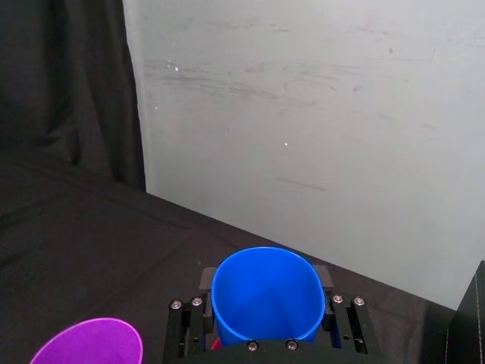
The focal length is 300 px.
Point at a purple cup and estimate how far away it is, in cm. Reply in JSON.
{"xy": [104, 340], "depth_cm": 20.6}
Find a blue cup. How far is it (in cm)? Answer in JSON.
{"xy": [268, 297], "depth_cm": 18.5}
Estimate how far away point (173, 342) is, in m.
0.136
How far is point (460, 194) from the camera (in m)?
0.535
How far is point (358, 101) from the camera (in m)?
0.568
